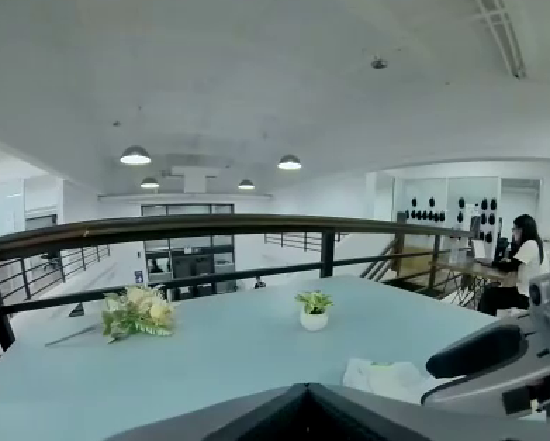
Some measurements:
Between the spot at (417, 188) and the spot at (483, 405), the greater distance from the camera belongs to the spot at (417, 188).
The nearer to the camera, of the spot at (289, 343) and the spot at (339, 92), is the spot at (289, 343).
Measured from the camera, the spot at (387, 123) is 3.4 m away.
